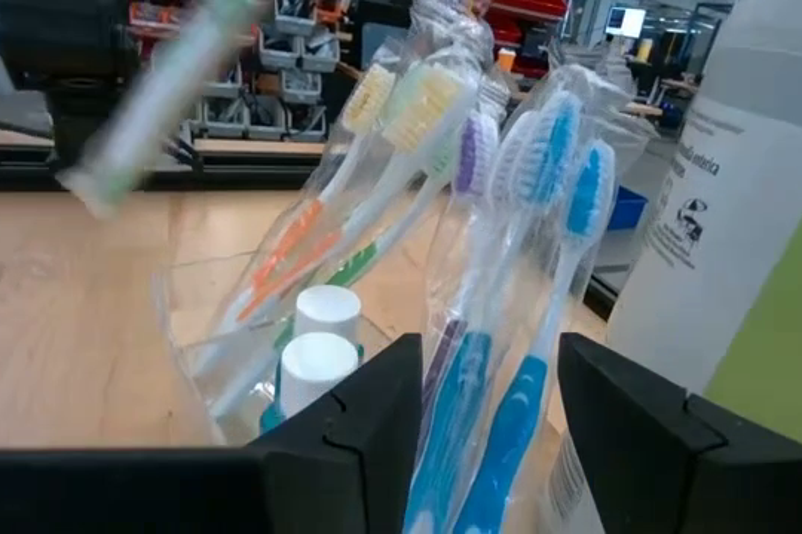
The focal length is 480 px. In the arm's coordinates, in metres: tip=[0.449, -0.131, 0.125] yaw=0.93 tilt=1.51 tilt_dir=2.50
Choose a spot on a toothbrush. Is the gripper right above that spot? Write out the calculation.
Toothbrush: pixel (594, 183)
Where the gripper would land: (458, 489)
Offset right in the image ≈ 0.026 m
Offset up in the image ≈ 0.035 m
Image right, in the arm's axes = (cos(yaw), sin(yaw)) = (cos(0.93), sin(0.93)) = (0.598, 0.802)
Image up, in the arm's axes = (-sin(yaw), cos(yaw)) = (-0.802, 0.598)
Move = offset right × image right + offset up × image up = 0.026 × (0.598, 0.802) + 0.035 × (-0.802, 0.598) = (-0.013, 0.042) m
New position = tip + move = (0.449, -0.131) + (-0.013, 0.042) = (0.436, -0.089) m
Length of the move = √((-0.013)² + 0.042²) = 0.044 m
Lined up (within 0.02 m)? 0.044 ≥ 0.02, so no
